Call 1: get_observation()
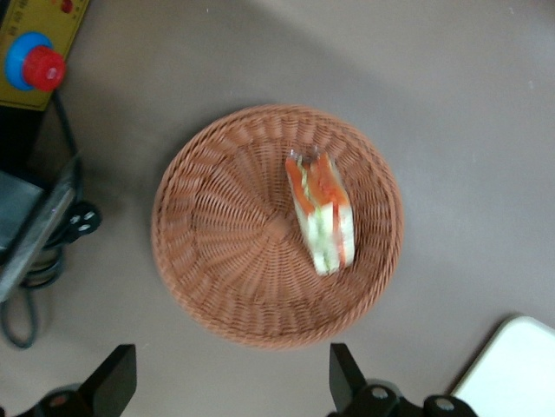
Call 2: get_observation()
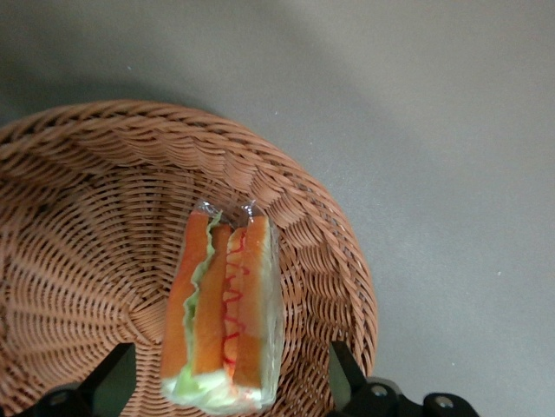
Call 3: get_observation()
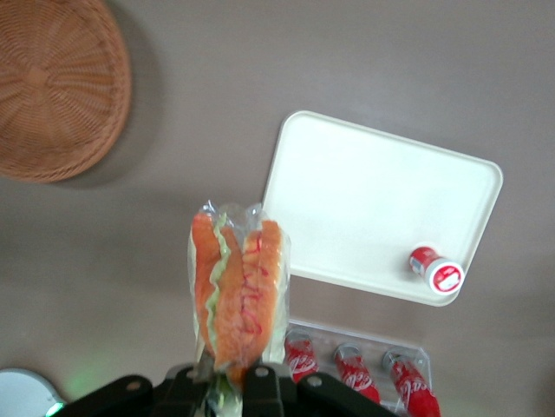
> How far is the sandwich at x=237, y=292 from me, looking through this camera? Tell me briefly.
15.4cm.
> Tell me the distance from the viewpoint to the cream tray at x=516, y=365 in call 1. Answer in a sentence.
Its depth is about 50.3cm.
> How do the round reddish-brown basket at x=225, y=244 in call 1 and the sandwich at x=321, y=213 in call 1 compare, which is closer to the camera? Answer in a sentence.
I'd say the sandwich.
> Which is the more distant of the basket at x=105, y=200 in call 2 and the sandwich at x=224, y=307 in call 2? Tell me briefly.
the basket
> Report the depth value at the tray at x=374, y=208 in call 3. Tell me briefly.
Looks like 56.6cm.
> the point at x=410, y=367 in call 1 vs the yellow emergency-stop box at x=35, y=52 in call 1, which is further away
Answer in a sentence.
The point at x=410, y=367 in call 1, it's more distant.
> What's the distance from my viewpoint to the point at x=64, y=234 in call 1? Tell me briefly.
40.0cm.
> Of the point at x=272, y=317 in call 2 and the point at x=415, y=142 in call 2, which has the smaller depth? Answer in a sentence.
It's the point at x=272, y=317 in call 2.
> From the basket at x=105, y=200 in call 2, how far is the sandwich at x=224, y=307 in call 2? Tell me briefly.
Roughly 12.0cm.
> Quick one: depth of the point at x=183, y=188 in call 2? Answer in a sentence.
That's 22.2cm.
